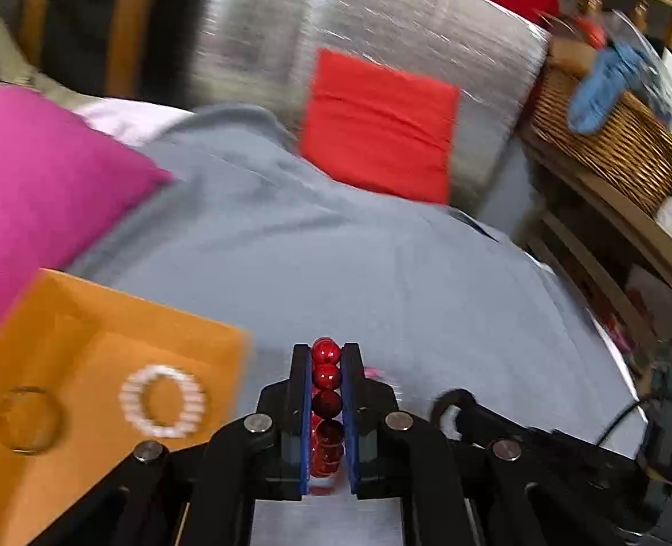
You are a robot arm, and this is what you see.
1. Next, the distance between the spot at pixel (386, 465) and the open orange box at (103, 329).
31.0 cm
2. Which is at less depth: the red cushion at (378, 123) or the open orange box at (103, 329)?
the open orange box
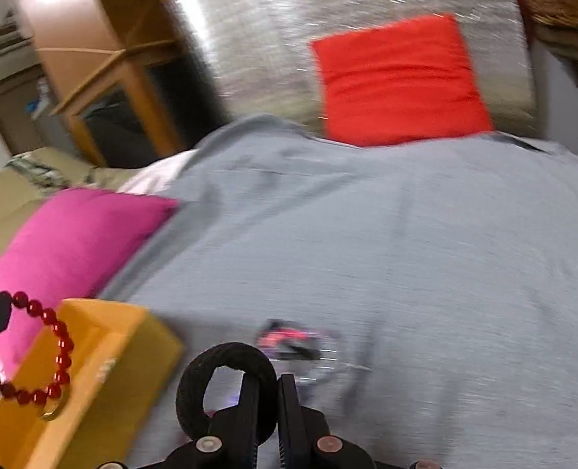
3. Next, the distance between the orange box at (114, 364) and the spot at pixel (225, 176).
42.1 cm
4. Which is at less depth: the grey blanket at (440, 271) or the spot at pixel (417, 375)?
the spot at pixel (417, 375)
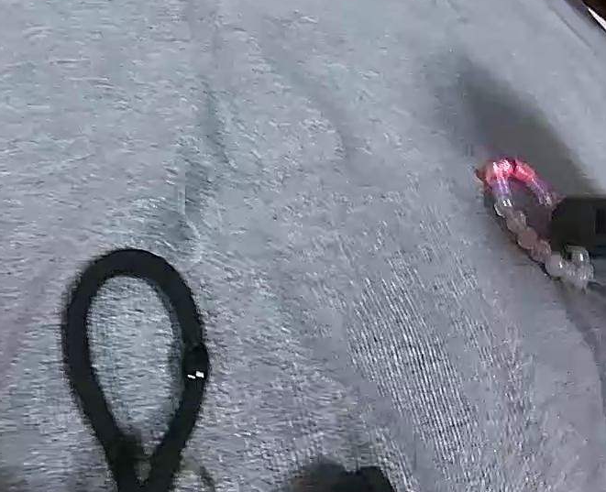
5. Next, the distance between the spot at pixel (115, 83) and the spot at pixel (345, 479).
13.8 cm
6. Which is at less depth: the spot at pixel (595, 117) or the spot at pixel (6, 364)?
the spot at pixel (6, 364)
